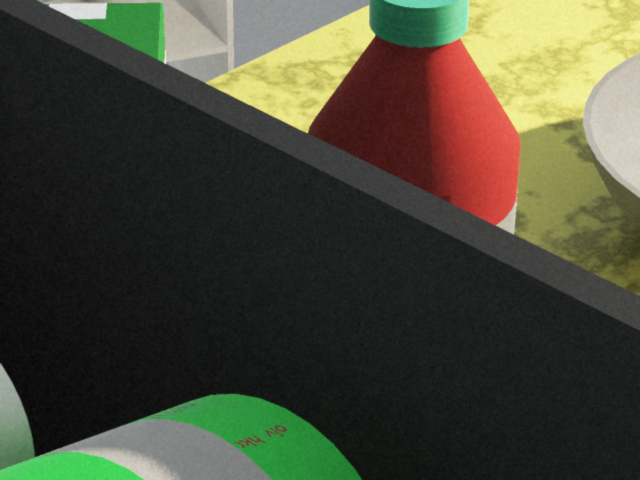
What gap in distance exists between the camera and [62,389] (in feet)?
1.772

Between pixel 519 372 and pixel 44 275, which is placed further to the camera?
pixel 44 275

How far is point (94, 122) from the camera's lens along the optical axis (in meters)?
0.476

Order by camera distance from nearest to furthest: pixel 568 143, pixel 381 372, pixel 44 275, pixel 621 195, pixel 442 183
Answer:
pixel 381 372
pixel 44 275
pixel 442 183
pixel 621 195
pixel 568 143

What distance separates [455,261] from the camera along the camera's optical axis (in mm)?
406

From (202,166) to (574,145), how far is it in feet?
1.402

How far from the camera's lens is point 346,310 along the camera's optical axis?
0.438 metres

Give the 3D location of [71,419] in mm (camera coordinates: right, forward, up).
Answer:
(-68, 544, -49)

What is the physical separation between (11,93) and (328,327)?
110mm

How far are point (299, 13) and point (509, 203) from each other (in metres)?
2.267

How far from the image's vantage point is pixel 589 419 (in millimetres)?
398

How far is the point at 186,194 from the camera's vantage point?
46.2 cm

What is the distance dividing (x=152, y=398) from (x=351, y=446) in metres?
0.073

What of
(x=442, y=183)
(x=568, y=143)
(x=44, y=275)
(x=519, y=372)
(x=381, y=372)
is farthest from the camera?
(x=568, y=143)

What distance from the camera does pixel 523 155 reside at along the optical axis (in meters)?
0.850

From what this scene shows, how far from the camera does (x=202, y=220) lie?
0.462 metres

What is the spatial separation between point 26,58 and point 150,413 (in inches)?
3.86

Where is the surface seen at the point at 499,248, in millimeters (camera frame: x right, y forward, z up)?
(36, 400, -2)

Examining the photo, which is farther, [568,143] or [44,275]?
[568,143]

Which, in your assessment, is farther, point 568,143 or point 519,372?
point 568,143

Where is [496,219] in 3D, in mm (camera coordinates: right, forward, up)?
(55, 612, 6)

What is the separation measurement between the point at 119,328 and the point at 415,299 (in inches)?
4.45

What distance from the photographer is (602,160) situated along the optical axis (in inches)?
29.57
